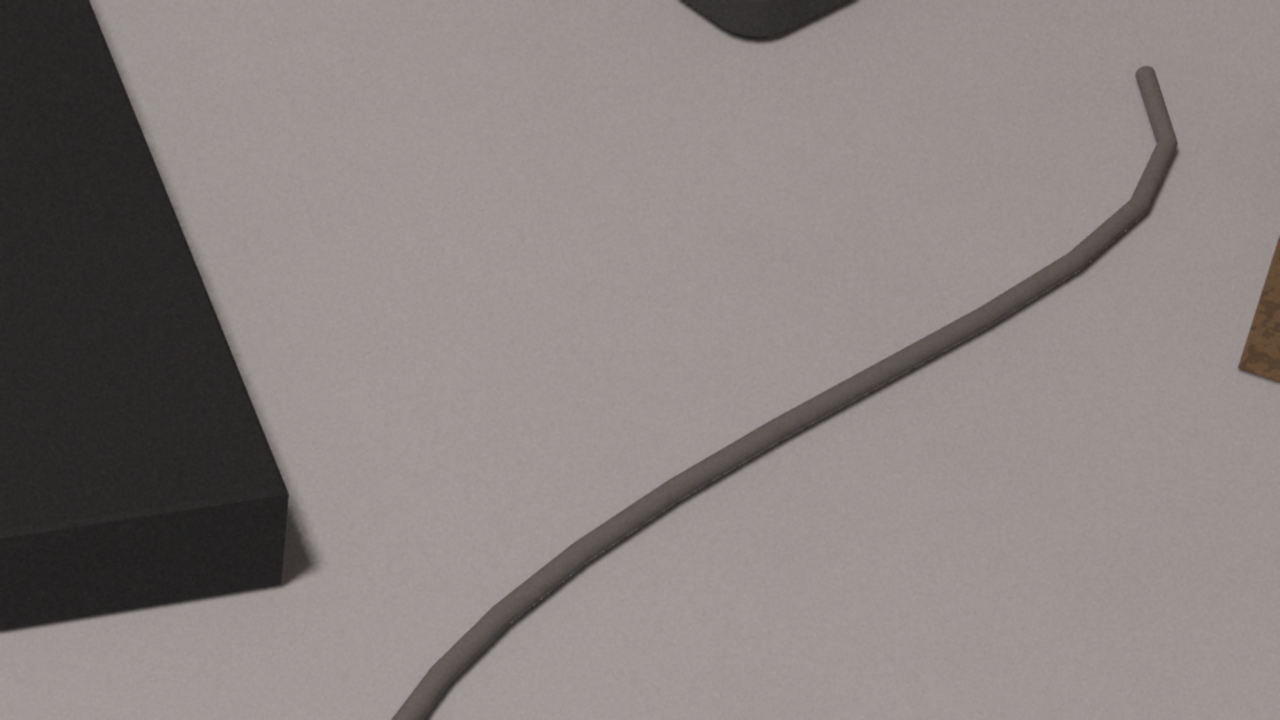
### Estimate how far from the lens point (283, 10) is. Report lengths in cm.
approximately 65.2 centimeters

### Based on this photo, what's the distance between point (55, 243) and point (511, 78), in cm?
approximately 11.2 centimeters

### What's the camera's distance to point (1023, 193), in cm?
approximately 63.9 centimeters

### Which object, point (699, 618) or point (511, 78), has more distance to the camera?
point (511, 78)

